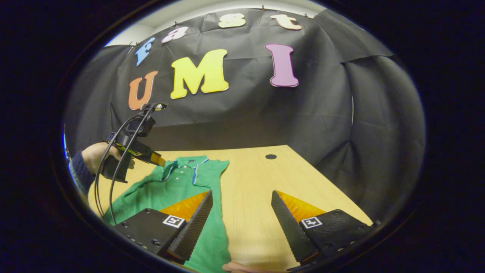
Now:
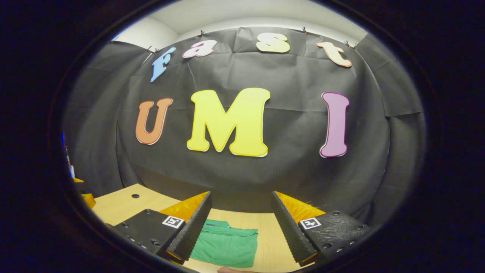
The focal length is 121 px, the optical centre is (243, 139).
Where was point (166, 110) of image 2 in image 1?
[153, 79]
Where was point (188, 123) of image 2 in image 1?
[170, 82]
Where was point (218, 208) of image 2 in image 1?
[198, 148]
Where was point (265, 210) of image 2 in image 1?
[238, 143]
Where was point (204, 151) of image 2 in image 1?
[183, 96]
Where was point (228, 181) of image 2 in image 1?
[202, 114]
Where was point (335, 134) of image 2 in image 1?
[282, 70]
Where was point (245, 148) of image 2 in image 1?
[212, 86]
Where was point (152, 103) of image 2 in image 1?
[140, 78]
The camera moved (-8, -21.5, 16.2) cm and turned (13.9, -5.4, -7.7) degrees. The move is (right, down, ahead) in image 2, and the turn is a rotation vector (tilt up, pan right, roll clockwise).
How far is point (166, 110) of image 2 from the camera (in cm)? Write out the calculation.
In image 1: (153, 79)
Lens distortion: too large to triangulate
Depth ≈ 52.8 cm
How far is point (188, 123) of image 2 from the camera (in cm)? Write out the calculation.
In image 1: (170, 82)
Lens distortion: too large to triangulate
Depth ≈ 50.9 cm
